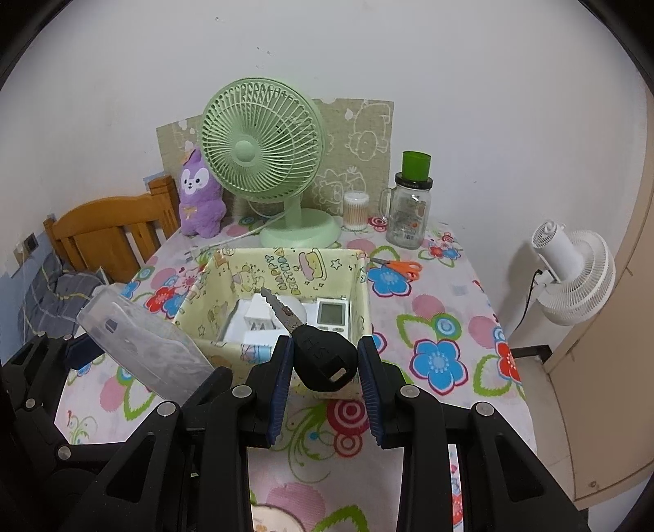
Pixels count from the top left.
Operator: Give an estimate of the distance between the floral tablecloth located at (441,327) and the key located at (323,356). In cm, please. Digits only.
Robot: 27.4
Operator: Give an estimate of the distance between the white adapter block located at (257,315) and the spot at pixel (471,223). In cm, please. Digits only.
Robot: 58.8
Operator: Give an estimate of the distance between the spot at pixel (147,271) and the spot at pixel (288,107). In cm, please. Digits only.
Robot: 44.3
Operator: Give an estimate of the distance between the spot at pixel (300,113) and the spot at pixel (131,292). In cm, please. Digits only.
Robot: 45.7
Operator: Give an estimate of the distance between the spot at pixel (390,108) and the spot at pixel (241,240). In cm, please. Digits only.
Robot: 43.9
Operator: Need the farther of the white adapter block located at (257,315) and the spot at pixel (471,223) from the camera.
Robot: spot at pixel (471,223)
